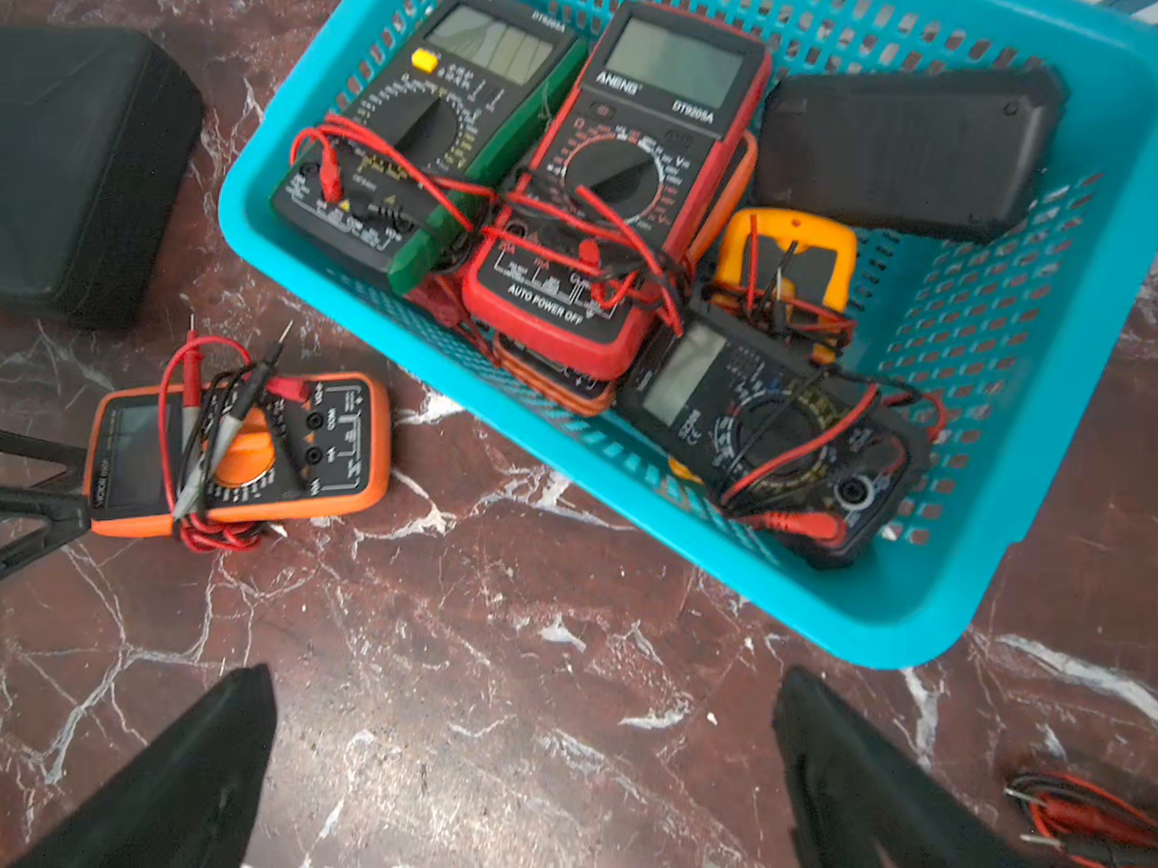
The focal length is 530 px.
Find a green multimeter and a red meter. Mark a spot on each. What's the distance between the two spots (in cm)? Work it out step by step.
Green multimeter: at (473, 87), depth: about 26.5 cm
Red meter: at (646, 132), depth: about 26.0 cm
Gap in the image plane: about 8.8 cm
Depth gap = 26.5 - 26.0 = 0.5 cm
Straight-line distance = sqrt(gap in the image plane^2 + depth gap^2) = sqrt(8.8^2 + 0.5^2) = 8.8 cm
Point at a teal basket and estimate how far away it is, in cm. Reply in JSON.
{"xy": [994, 323], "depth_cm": 22.6}
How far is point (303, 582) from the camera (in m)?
0.322
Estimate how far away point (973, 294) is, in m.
0.247
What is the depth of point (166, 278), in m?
0.385
